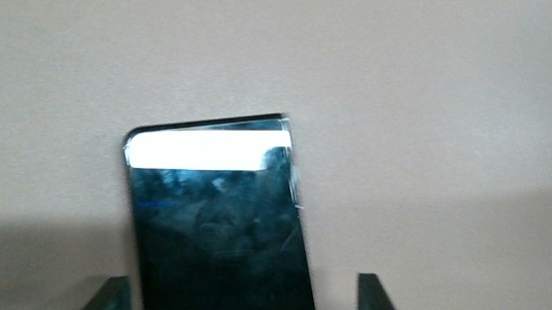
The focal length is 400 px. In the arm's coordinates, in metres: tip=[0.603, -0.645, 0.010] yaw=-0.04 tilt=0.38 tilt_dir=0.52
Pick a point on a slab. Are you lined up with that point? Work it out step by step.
Slab: pixel (244, 293)
Going straight down, the gripper lands at: (240, 278)
Offset right in the picture ≈ 0.001 m
Offset up in the picture ≈ -0.006 m
Picture right, in the arm's axes = (cos(yaw), sin(yaw)) = (cos(-0.04), sin(-0.04)) = (0.999, -0.040)
Picture up, in the arm's axes = (-sin(yaw), cos(yaw)) = (0.040, 0.999)
Move = offset right · picture right + offset up · picture up = 0.001 · (0.999, -0.040) + (-0.006) · (0.040, 0.999) = (0.001, -0.006) m
New position = tip + move = (0.603, -0.645) + (0.001, -0.006) = (0.604, -0.651) m
Distance to move = √(0.001² + (-0.006)²) = 0.006 m
Lined up (within 0.02 m)? 0.006 < 0.02, so yes
